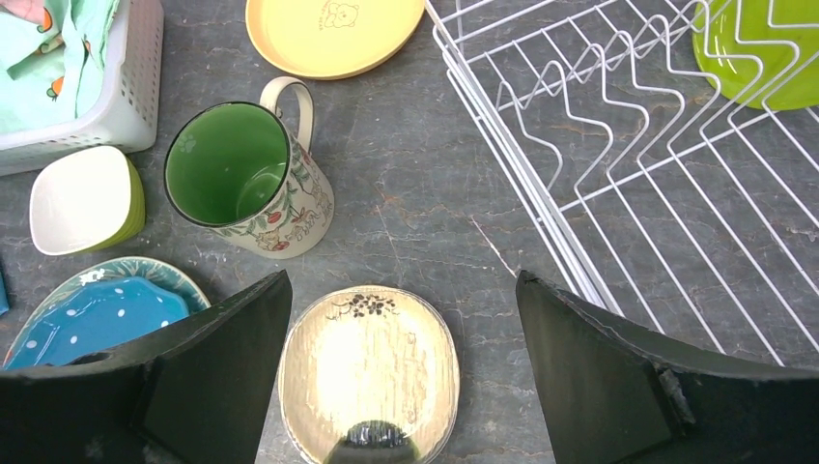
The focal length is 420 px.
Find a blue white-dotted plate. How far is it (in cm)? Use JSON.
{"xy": [131, 266], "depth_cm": 38.9}
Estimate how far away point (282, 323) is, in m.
0.139
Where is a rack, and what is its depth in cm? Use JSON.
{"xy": [663, 176], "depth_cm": 37.0}
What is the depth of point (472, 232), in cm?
38.0
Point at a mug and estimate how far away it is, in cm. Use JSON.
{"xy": [248, 188], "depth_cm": 40.4}
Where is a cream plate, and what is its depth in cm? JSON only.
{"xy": [368, 371], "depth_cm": 35.5}
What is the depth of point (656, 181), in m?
0.370
